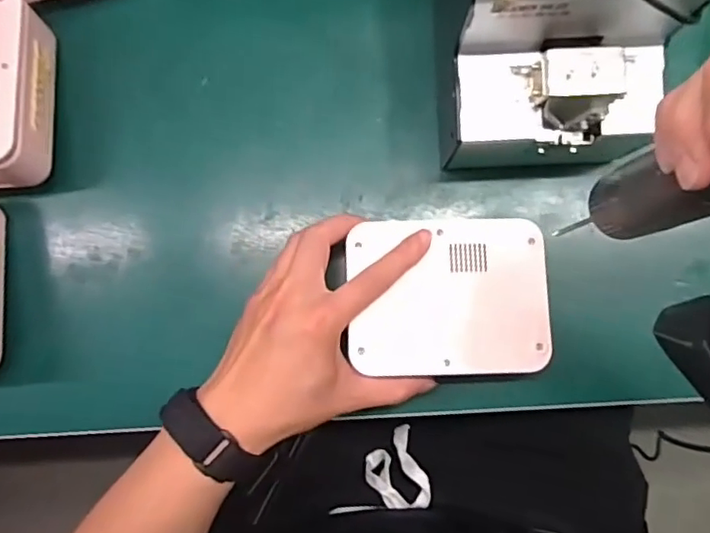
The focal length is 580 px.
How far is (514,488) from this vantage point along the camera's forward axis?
0.492 metres

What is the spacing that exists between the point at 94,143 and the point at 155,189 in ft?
0.177

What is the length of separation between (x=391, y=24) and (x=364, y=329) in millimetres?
229

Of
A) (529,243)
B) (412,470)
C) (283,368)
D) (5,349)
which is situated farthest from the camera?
(412,470)

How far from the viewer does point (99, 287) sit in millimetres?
430

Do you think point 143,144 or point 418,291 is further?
point 143,144

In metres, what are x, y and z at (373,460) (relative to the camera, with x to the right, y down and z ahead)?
(0.016, 0.170, 0.506)

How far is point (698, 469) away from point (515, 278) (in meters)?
1.076

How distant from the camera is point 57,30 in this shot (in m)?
0.428

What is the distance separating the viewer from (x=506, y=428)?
1.659 feet

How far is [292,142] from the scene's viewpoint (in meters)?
0.440

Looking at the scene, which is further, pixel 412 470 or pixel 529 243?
pixel 412 470

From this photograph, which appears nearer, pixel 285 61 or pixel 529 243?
pixel 529 243

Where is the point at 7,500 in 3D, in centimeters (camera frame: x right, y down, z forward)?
(-69.1, 46.6, 115.3)

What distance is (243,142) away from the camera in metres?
0.440

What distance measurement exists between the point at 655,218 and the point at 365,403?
19.8 cm

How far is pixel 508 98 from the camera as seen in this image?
0.347 metres

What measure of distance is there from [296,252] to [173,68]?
18.1 cm

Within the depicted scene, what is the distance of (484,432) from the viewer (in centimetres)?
50.8

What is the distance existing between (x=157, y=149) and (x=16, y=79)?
0.325 ft

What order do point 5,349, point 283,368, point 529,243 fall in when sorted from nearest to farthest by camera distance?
point 283,368 → point 529,243 → point 5,349

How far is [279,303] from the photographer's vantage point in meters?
0.352

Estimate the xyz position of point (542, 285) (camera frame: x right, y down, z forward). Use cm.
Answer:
(11.9, 1.2, 36.9)
